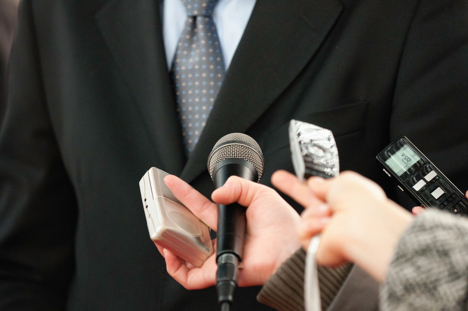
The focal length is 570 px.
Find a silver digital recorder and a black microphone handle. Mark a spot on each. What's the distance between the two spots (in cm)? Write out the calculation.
Silver digital recorder: at (173, 220), depth ≈ 53.6 cm
Black microphone handle: at (233, 210), depth ≈ 52.5 cm
Difference across the image ≈ 5.8 cm
Depth difference = 53.6 − 52.5 = 1.1 cm
Straight-line distance = √(difference across the image² + depth difference²) = √(5.8² + 1.1²) = 5.9 cm
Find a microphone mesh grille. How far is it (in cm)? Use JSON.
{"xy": [237, 152], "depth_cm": 55.0}
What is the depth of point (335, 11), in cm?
74.4
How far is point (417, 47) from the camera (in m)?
0.711
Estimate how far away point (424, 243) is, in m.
0.377
